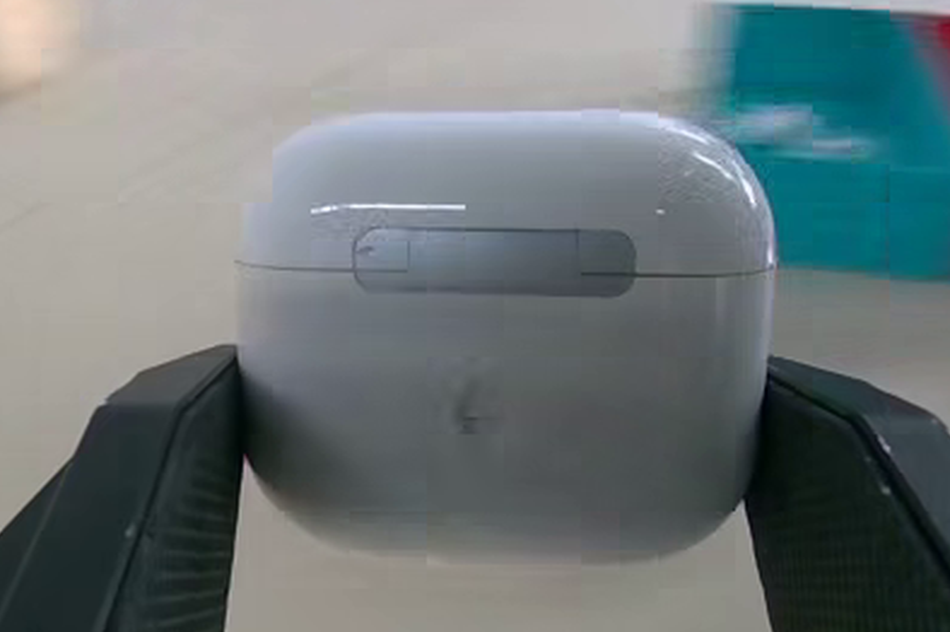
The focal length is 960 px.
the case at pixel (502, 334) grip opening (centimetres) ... 5
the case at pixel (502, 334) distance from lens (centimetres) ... 9
